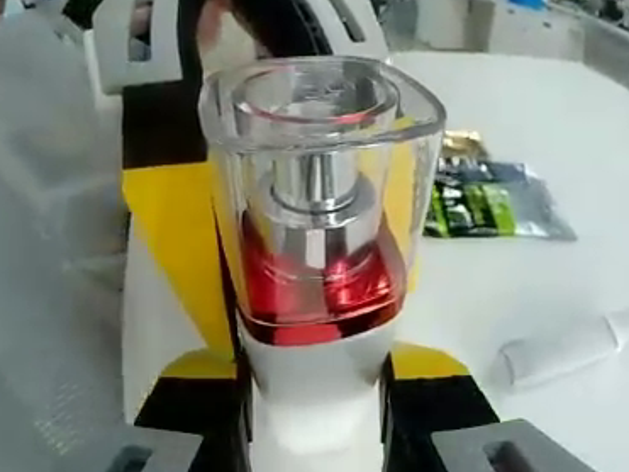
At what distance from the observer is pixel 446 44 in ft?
10.408

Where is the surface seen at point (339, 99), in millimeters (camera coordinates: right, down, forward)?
(5, -26, 65)

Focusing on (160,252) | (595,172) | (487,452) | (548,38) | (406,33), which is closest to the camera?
(487,452)

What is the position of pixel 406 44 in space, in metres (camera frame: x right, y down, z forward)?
(0.983, -2.003, 3.342)

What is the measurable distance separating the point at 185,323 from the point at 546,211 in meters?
0.312

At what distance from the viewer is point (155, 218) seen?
0.078m

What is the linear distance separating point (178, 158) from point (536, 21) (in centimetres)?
283.1

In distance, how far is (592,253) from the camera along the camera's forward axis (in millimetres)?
245

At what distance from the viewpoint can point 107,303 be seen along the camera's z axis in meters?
0.242

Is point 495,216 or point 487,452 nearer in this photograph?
point 487,452

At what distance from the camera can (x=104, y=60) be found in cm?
7.6

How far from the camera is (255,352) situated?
0.271 feet

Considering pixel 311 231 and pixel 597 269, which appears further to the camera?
pixel 597 269

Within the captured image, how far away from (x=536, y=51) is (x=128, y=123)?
281.3 cm

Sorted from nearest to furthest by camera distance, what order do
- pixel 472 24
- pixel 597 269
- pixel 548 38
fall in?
1. pixel 597 269
2. pixel 548 38
3. pixel 472 24

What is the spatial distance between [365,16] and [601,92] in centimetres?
86.0

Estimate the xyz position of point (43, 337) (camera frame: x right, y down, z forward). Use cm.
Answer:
(-18.8, 7.8, 19.2)

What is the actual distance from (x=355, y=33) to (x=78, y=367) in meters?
0.242

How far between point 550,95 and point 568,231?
42.5cm

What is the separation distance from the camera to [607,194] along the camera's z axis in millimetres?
307

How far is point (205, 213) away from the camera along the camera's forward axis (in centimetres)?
8.0

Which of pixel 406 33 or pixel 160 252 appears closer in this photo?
pixel 160 252

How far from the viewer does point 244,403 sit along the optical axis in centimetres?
8.4
